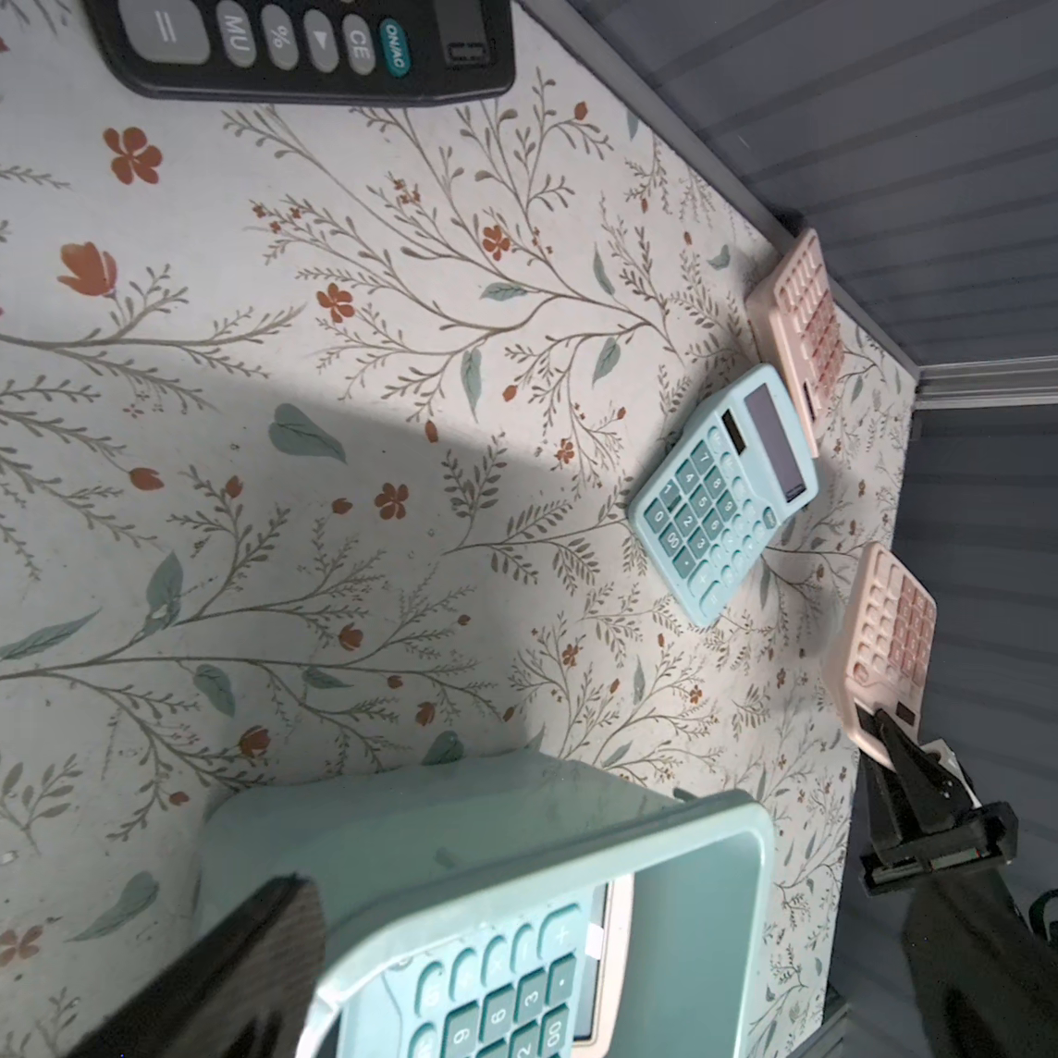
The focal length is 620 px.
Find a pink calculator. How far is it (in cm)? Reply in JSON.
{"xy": [875, 668], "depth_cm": 44.5}
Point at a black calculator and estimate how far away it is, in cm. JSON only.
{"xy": [289, 52], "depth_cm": 22.0}
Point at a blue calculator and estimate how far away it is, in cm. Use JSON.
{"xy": [732, 483], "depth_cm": 43.5}
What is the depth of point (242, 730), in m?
0.252
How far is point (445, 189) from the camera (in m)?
0.289
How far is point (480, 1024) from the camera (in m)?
0.244
